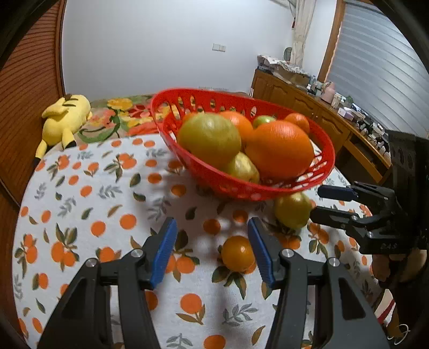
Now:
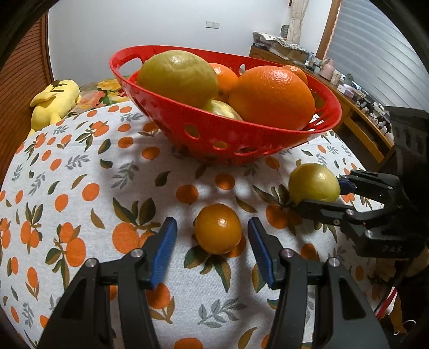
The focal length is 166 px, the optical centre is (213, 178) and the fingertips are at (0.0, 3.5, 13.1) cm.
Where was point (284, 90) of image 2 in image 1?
[290, 146]
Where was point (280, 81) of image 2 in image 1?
[288, 138]
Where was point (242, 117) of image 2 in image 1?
[257, 167]
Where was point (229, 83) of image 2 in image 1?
[246, 134]
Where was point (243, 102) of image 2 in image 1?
[258, 153]
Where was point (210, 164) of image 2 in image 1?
[228, 202]
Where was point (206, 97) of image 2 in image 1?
[232, 155]
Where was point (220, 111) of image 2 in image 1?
[241, 164]
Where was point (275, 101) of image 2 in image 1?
[284, 155]
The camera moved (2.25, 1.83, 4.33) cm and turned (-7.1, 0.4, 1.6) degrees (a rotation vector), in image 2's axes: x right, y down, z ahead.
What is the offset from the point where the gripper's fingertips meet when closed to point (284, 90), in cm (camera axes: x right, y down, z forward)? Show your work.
In image 1: (290, 146)
Lens distortion: too large to triangulate
Depth ~ 12.1 cm
Right of the camera ~ 6.2 cm
Down from the camera ~ -7.7 cm
Offset = (right, down, depth) - fingertips = (6.2, -7.7, 12.1) - (0.0, 3.5, 13.1) = (6.2, -11.2, -1.0) cm
Between the fingers? no
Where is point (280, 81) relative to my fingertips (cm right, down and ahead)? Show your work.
In image 1: (288, 138)
Lens distortion: too large to triangulate
Depth ~ 12.1 cm
Right of the camera ~ 6.0 cm
Down from the camera ~ -8.7 cm
Offset = (right, down, depth) - fingertips = (6.0, -8.7, 12.1) - (0.0, 3.5, 13.1) = (6.0, -12.2, -1.0) cm
Between the fingers? no
